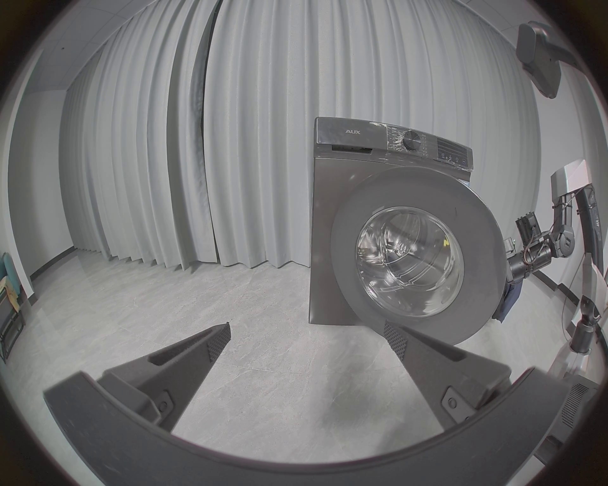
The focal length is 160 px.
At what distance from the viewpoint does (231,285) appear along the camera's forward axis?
3.263 ft

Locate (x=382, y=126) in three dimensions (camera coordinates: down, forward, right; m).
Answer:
(-0.344, 0.395, 0.233)

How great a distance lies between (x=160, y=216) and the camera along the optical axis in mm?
874

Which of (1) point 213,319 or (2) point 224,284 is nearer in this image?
(1) point 213,319

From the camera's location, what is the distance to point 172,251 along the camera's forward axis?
0.982 metres

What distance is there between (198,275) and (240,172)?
30.98 inches

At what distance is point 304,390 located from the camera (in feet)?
1.500

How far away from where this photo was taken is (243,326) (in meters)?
0.713

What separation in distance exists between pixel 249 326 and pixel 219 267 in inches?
25.18

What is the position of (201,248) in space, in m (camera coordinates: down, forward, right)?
(0.042, 1.116, -0.763)

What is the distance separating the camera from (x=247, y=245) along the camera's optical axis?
1.105m

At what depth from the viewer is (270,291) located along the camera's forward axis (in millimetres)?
966

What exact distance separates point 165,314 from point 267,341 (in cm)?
61.3

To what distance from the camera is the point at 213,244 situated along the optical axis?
1.113 metres

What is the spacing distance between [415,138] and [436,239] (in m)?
0.366

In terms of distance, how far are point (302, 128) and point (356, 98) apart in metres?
0.403

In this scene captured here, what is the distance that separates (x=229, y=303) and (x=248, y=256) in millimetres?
384

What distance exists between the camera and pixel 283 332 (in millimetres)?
698

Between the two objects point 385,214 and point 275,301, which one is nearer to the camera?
point 385,214

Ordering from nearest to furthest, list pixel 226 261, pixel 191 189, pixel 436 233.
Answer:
pixel 436 233
pixel 191 189
pixel 226 261

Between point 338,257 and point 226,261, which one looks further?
point 226,261

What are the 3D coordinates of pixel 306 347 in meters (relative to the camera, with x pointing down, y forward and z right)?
(0.443, 0.627, 0.012)

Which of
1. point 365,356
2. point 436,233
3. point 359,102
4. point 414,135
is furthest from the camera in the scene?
point 359,102
